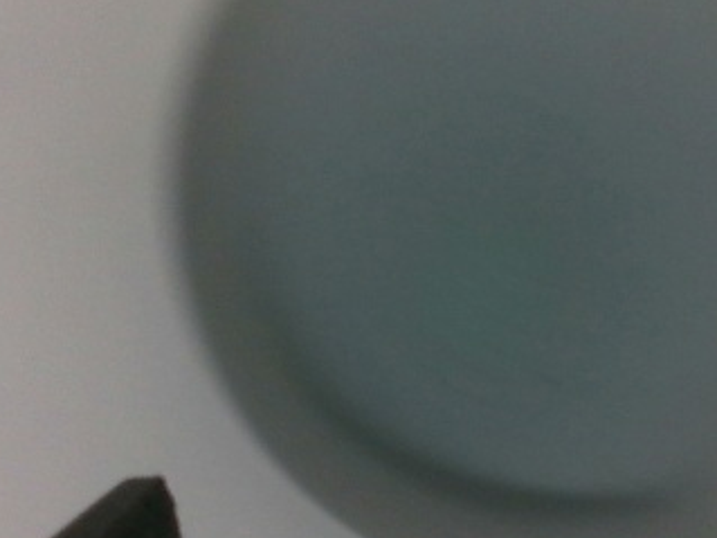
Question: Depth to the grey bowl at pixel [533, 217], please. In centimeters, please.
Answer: 25.9

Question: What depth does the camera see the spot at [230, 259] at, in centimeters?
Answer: 26.4

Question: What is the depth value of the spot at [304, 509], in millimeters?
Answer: 267

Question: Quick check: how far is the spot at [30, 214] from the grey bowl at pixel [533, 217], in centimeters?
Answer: 12.8

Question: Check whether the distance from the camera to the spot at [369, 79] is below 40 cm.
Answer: Yes.

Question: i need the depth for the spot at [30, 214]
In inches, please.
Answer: 10.6

